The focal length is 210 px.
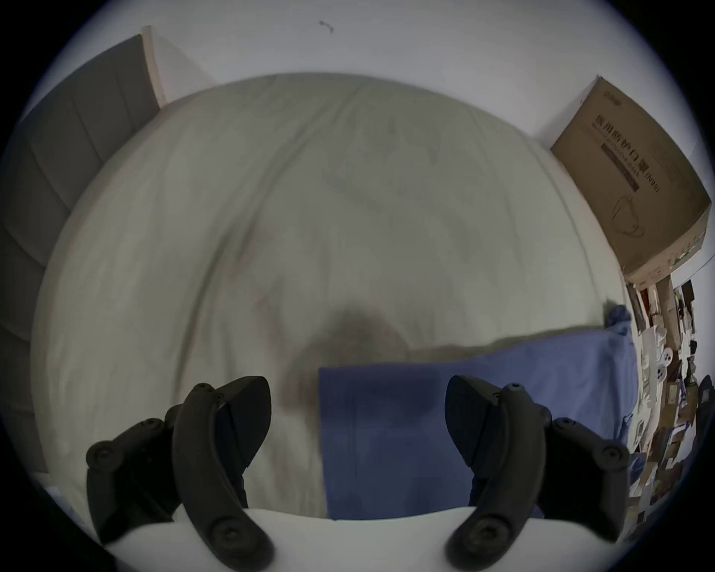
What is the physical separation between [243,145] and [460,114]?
1.516ft

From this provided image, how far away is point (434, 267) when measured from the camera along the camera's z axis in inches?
5.97

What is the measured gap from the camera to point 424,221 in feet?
0.558

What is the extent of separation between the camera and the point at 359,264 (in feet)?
0.473

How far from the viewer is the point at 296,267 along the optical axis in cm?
13.7

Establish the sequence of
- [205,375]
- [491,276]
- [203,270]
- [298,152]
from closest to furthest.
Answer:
[205,375] → [203,270] → [491,276] → [298,152]

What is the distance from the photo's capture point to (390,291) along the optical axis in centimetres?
13.9

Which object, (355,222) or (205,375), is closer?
(205,375)

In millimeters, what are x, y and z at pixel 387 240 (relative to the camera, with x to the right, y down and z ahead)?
(22, -35, 156)

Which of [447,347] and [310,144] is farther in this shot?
[310,144]

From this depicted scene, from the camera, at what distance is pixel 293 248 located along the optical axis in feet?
0.471

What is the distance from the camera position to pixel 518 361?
12.7cm

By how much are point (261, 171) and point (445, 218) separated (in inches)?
7.15

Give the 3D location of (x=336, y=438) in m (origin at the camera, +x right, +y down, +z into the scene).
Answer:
(-0.012, 0.083, 0.097)

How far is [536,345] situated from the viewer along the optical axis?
134 millimetres

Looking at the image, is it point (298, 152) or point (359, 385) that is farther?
point (298, 152)

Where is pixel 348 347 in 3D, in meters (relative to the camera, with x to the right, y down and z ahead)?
(-0.006, 0.035, 0.120)

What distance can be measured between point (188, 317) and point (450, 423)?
171mm

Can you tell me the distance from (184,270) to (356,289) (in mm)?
132

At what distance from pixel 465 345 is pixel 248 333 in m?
0.141

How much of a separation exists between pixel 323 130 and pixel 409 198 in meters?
0.152

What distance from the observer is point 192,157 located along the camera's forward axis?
0.598ft

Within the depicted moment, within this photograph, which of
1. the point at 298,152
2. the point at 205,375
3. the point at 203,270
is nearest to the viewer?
the point at 205,375
